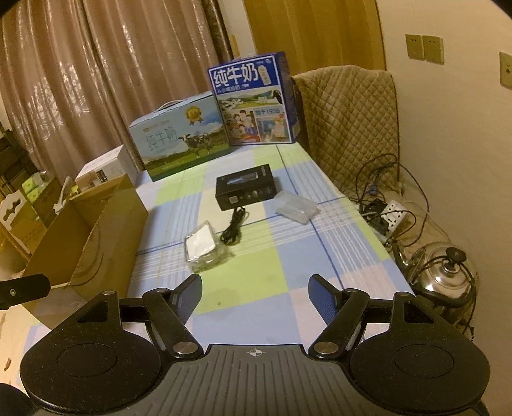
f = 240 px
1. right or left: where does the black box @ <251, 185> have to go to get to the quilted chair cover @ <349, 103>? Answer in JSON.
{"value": "right"}
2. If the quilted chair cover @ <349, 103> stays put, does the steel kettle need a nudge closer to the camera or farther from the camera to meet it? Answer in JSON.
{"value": "farther"}
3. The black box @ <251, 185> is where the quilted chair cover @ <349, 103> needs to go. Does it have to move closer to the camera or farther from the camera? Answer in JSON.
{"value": "closer"}
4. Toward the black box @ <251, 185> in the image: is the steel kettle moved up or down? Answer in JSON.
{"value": "up"}
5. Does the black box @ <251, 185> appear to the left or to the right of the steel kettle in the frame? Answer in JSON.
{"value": "left"}
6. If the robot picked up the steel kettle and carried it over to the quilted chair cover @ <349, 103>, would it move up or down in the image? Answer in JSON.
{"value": "up"}
